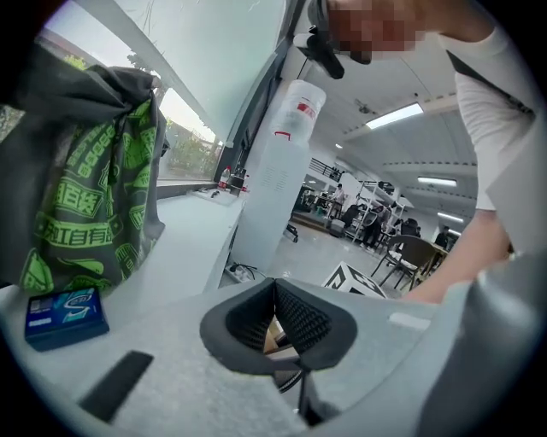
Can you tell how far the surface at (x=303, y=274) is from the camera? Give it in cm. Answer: 111.9 cm
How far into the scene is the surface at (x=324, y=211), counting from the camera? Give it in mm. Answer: 4551 mm
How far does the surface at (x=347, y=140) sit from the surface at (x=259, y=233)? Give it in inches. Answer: 167.9 in
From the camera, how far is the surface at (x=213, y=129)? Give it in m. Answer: 0.724 m
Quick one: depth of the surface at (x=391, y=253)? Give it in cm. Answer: 111.5 cm
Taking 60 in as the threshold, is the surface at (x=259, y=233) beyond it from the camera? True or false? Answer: false
